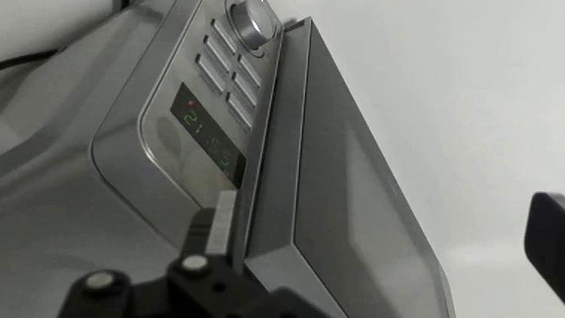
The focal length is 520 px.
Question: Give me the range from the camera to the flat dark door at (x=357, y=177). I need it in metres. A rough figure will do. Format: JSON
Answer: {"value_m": 0.38}

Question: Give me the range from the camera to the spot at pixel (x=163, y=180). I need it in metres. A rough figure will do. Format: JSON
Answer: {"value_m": 0.21}

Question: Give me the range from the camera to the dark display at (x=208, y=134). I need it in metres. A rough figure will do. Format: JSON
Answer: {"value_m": 0.25}

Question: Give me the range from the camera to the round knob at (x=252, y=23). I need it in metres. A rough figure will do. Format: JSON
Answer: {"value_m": 0.33}

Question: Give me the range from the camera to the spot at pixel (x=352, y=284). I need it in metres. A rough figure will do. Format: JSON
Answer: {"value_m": 0.28}

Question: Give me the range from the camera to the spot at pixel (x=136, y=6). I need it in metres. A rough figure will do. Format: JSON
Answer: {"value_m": 0.39}

